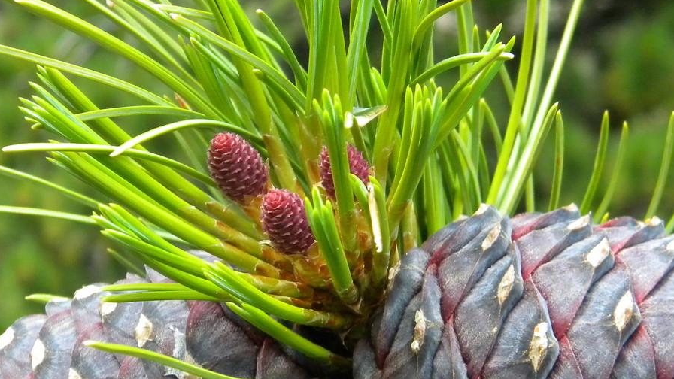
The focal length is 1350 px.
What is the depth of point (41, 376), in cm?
21.8
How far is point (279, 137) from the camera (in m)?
0.223
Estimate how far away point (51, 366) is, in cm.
21.8
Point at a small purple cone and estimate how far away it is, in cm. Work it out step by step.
Location: (236, 168)
Edges: (215, 136), (255, 195)
Size in pixels = sqrt((255 - 215)**2 + (195 - 136)**2) = 71 px
Actual size ~ 1.1 cm
Depth = focal length * actual size / size in pixels = 1350 * 1.1 / 71 = 20.9 cm
